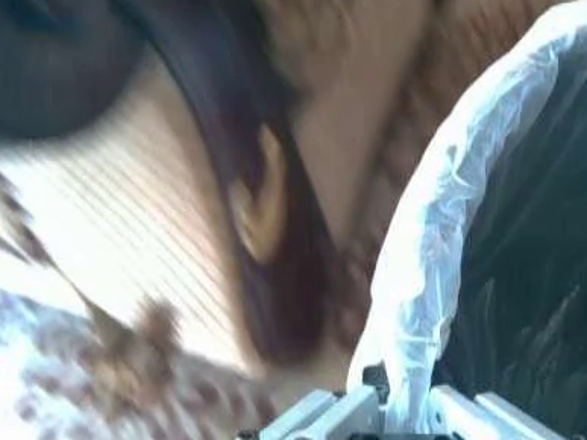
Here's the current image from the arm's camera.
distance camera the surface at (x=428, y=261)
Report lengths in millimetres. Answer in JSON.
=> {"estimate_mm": 171}
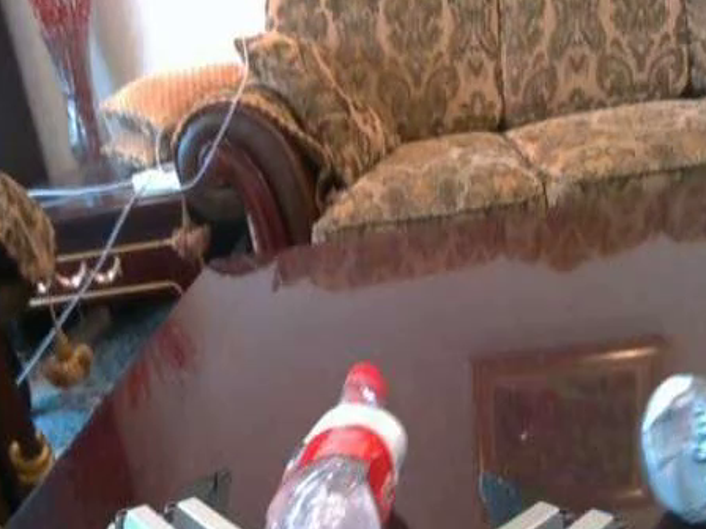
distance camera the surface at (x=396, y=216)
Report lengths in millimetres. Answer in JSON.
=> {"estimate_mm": 1138}
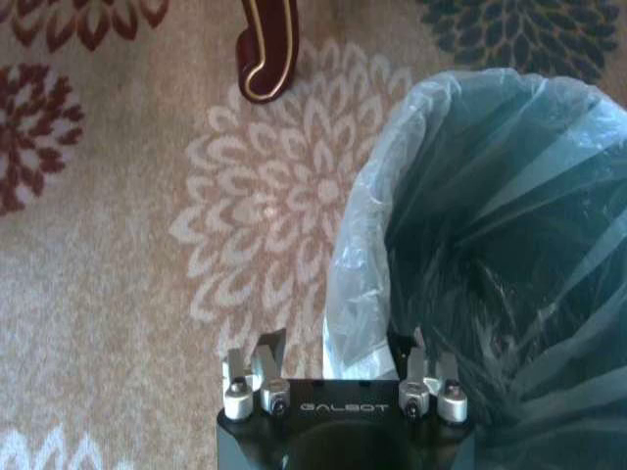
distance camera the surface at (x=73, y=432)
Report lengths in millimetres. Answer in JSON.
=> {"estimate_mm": 438}
